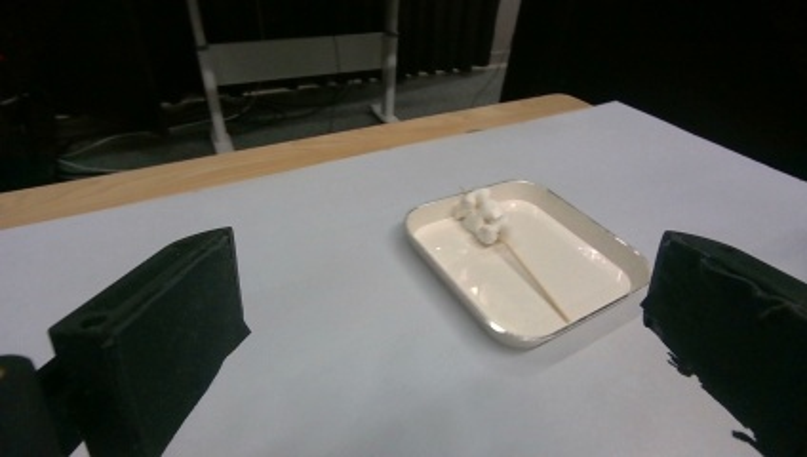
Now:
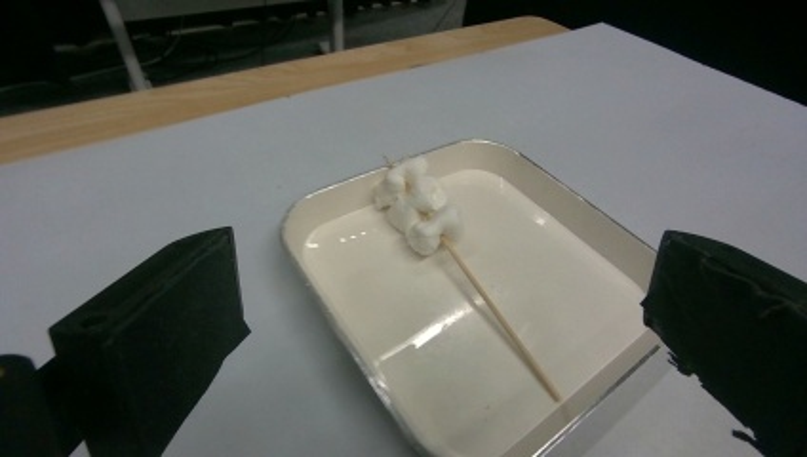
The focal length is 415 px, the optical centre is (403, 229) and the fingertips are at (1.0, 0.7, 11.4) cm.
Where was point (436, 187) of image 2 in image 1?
[496, 206]
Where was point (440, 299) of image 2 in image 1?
[498, 269]
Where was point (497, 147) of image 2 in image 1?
[533, 186]
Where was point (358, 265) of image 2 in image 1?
[447, 248]
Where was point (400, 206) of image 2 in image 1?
[472, 216]
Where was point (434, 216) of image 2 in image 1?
[494, 222]
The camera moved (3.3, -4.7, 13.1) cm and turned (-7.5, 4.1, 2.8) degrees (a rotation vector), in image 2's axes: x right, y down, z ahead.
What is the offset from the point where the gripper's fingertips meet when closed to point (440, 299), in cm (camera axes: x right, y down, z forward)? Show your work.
Same point in image 1: (498, 269)
Lens distortion: small
With the camera's turn undone = (498, 269) rotated by (7.5, -4.1, -2.8) degrees = (467, 210)
Disparity in y = 210 - 299 = -89 px
Pixels from centre = 210 - 229 = -19 px
Depth = (focal length × move down - pixels from centre × move ahead) / disparity = (415 × (-4.7) - (-19) × 13.1) / (-89) = (-1950.5 - (-248.9)) / (-89) = -1701.6 / (-89) = 19.1 cm
Right of the camera = (x - centre x) × depth / focal length = (440 - 403) × 19.1 / 415 = 1.7 cm
Down from the camera = (y - centre y) × depth / focal length = (299 - 229) × 19.1 / 415 = 3.2 cm
Offset = (right, down, depth) - fingertips = (1.7, 3.2, 19.1) - (1.0, 0.7, 11.4) = (0.7, 2.5, 7.7) cm
Between the fingers? no
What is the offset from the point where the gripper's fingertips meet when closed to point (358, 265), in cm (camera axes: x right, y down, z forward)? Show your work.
Same point in image 1: (447, 248)
Lens distortion: small
With the camera's turn undone = (447, 248) rotated by (7.5, -4.1, -2.8) degrees = (417, 192)
Disparity in y = 192 - 265 = -73 px
Pixels from centre = 192 - 229 = -37 px
Depth = (focal length × move down - pixels from centre × move ahead) / disparity = (415 × (-4.7) - (-37) × 13.1) / (-73) = (-1950.5 - (-484.7)) / (-73) = -1465.8 / (-73) = 20.1 cm
Right of the camera = (x - centre x) × depth / focal length = (358 - 403) × 20.1 / 415 = -2.2 cm
Down from the camera = (y - centre y) × depth / focal length = (265 - 229) × 20.1 / 415 = 1.7 cm
Offset = (right, down, depth) - fingertips = (-2.2, 1.7, 20.1) - (1.0, 0.7, 11.4) = (-3.2, 1.0, 8.7) cm
Between the fingers? no
